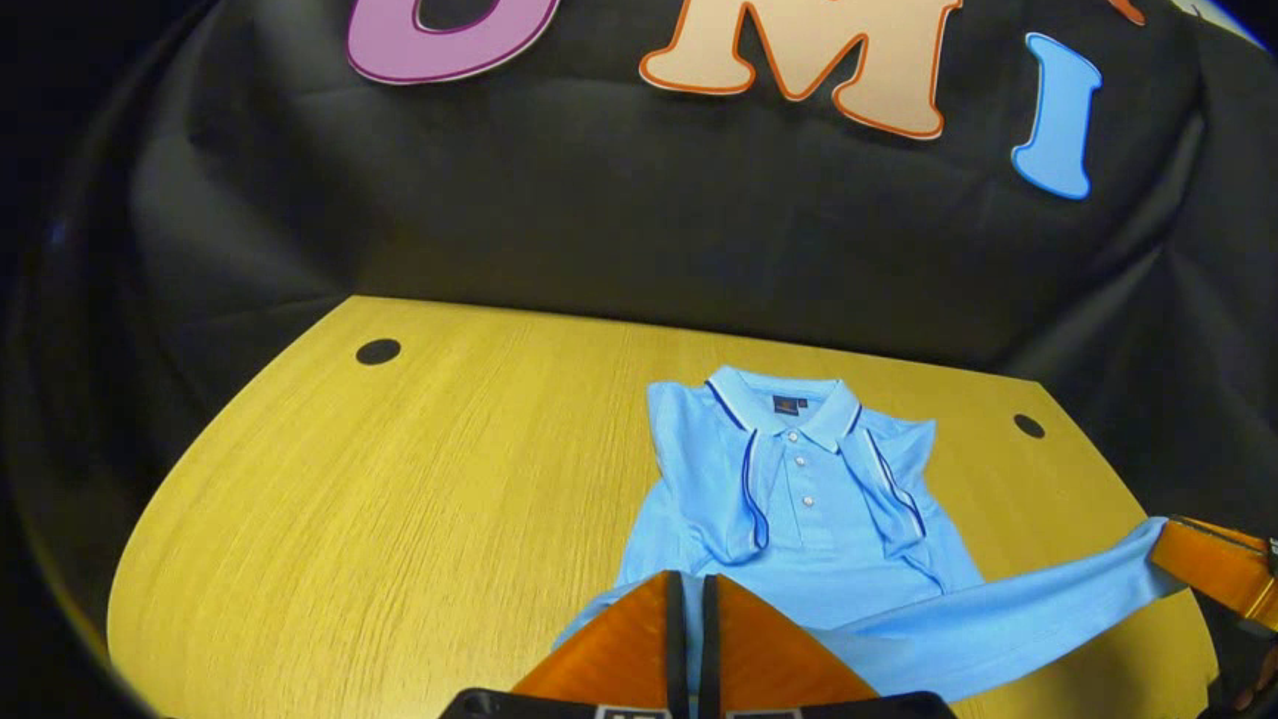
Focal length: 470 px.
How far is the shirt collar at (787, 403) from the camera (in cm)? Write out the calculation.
Real size ~ 15.8 cm
Endpoints: (707, 383), (857, 421)
Size in pixels = sqrt((857 - 707)**2 + (421 - 383)**2) = 155 px
Depth = focal length * real size / size in pixels = 470 * 15.8 / 155 = 47.9 cm
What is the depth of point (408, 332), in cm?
47.9
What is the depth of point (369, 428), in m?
0.345
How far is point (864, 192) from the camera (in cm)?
45.7
